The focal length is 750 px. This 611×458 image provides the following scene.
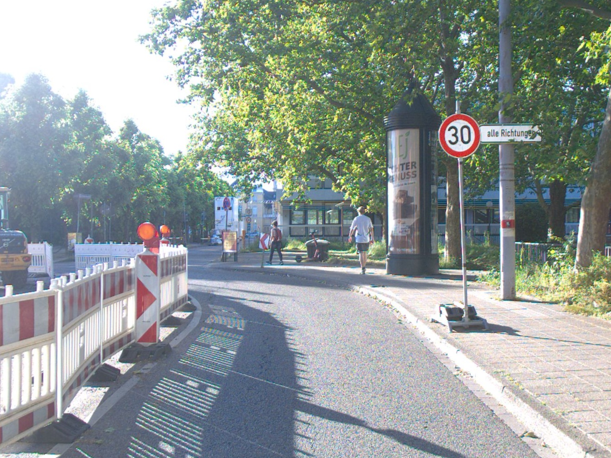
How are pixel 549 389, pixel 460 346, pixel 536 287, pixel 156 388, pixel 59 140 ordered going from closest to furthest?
pixel 549 389
pixel 156 388
pixel 460 346
pixel 536 287
pixel 59 140

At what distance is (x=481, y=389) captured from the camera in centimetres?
719

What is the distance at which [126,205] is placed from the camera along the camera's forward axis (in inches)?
2107

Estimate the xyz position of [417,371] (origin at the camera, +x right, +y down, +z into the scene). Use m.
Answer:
(1.20, 1.46, 8.04)

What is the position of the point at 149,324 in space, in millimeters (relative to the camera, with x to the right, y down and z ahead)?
(-1853, 1089, 8976)

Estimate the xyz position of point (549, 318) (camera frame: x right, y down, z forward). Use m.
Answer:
(3.63, 1.27, 11.10)

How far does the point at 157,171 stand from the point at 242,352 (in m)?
54.5

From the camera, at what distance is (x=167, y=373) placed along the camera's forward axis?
26.0ft

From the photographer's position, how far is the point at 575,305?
1201 centimetres

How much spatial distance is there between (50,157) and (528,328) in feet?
114

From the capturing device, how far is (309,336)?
10470 mm

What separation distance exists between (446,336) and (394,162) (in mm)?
12216

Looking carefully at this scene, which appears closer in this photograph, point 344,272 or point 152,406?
point 152,406

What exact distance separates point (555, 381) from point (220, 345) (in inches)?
178

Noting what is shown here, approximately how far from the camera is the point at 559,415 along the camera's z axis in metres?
5.66

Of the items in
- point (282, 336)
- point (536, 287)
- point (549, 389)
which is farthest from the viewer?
point (536, 287)

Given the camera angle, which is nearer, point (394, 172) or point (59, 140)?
point (394, 172)

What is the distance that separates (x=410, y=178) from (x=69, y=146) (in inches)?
978

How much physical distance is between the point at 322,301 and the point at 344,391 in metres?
8.44

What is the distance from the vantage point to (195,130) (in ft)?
142

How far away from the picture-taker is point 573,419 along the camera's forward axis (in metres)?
5.48

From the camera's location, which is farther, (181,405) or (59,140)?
(59,140)

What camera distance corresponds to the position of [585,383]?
259 inches
